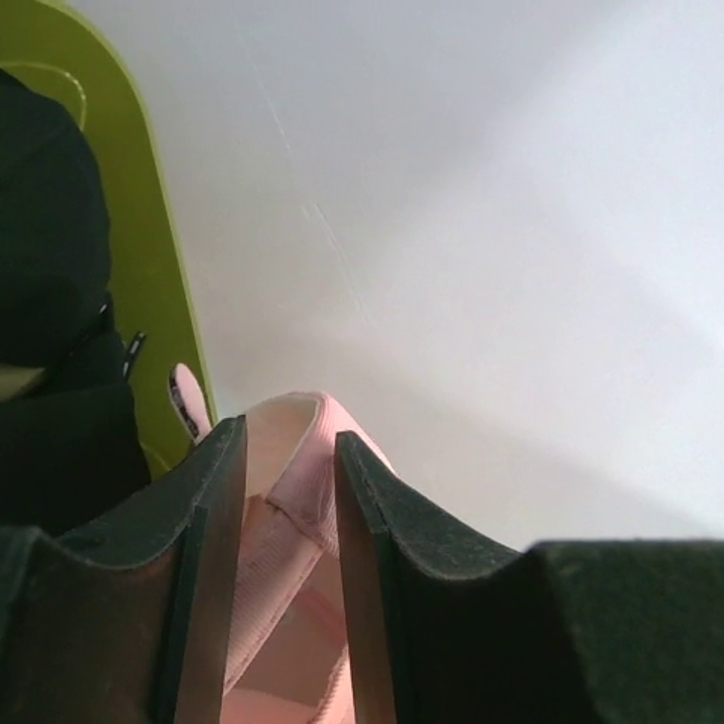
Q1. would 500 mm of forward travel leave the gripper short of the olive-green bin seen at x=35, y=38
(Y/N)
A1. N.

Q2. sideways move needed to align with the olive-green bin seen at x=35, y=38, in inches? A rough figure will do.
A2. Left: 7 in.

